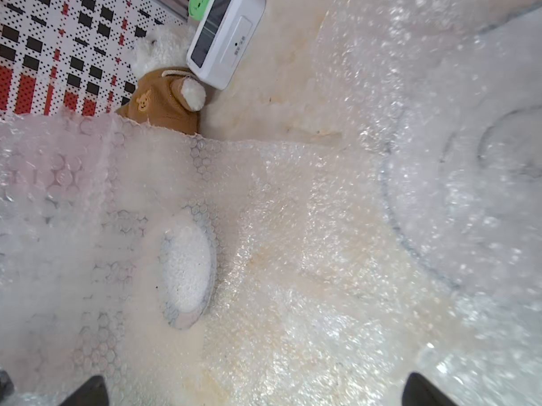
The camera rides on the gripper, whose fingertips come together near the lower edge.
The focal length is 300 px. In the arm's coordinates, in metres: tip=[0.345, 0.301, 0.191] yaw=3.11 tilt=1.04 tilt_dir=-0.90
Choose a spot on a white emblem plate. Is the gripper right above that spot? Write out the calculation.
White emblem plate: at (512, 158)
Going straight down, the gripper lands at: (435, 353)
Offset right in the picture ≈ 0.061 m
Offset up in the picture ≈ 0.116 m
Picture right, in the arm's axes = (cos(yaw), sin(yaw)) = (cos(3.11), sin(3.11)) = (-1.000, 0.032)
Picture up, in the arm's axes = (-sin(yaw), cos(yaw)) = (-0.032, -1.000)
Move = offset right × picture right + offset up × picture up = 0.061 × (-1.000, 0.032) + 0.116 × (-0.032, -1.000) = (-0.065, -0.114) m
Target = tip + move = (0.345, 0.301) + (-0.065, -0.114) = (0.280, 0.187) m
Distance to move = √((-0.065)² + (-0.114)²) = 0.131 m
Lined up (within 0.02 m)? 0.131 ≥ 0.02, so no
